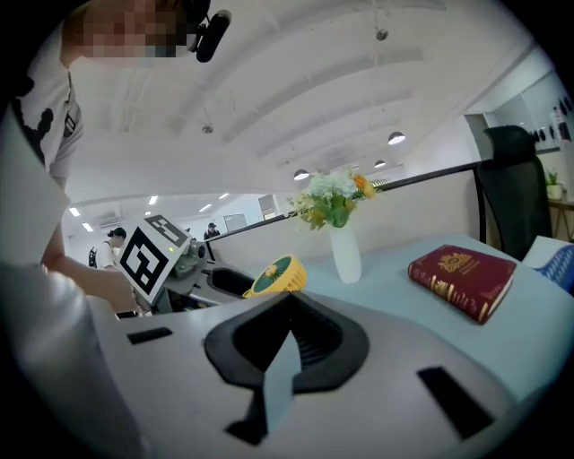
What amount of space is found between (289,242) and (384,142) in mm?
6301

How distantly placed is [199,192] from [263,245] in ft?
10.184

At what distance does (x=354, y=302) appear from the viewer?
0.280 m

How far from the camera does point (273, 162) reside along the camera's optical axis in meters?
4.833

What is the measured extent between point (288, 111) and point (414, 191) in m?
3.690

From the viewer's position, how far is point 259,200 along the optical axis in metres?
5.853

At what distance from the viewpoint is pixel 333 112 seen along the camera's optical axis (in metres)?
3.025

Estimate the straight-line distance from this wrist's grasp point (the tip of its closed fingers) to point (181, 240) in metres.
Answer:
0.133

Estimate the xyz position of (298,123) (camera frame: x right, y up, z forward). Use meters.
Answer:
(0.195, 2.911, 3.299)

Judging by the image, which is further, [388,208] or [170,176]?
[170,176]

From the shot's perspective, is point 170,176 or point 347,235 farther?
point 170,176

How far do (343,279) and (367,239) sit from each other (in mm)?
274

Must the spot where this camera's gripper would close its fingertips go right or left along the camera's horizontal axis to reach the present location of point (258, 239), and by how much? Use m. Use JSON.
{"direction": "left", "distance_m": 0.194}

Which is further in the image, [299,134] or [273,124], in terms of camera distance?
[299,134]

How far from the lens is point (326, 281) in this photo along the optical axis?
418 mm

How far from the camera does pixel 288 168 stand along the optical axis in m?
5.308

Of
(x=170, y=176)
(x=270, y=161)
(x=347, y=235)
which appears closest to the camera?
(x=347, y=235)

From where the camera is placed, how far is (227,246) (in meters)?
0.968

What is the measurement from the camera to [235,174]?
3.728 meters

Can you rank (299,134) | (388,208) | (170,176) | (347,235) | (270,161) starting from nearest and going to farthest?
(347,235)
(388,208)
(170,176)
(299,134)
(270,161)

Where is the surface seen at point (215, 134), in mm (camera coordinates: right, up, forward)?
(-1939, 2355, 2810)

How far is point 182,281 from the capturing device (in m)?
0.115

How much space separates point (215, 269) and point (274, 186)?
5.229 metres

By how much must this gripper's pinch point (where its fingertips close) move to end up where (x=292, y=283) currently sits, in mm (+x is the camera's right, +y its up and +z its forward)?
(9, -15, 44)

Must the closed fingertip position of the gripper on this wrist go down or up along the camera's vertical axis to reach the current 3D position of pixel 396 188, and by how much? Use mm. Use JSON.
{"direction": "up", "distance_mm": 208}

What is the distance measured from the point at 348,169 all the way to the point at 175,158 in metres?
3.622

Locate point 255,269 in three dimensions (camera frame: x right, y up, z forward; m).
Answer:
(-0.216, -0.262, 0.773)
